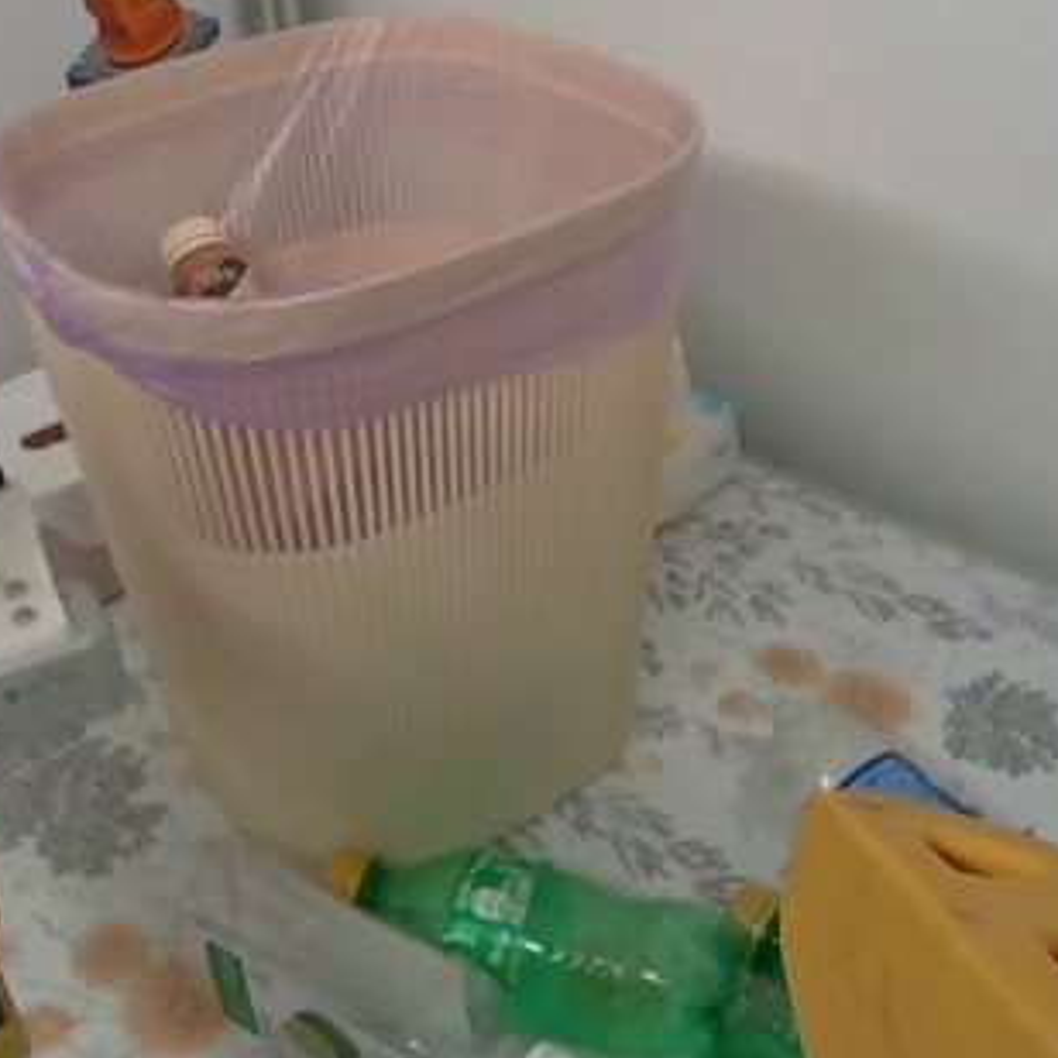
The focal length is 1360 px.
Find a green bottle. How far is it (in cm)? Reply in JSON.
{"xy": [626, 977], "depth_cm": 48.0}
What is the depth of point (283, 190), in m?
0.650
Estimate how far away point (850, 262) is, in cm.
75.2
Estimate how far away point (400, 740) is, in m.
0.524
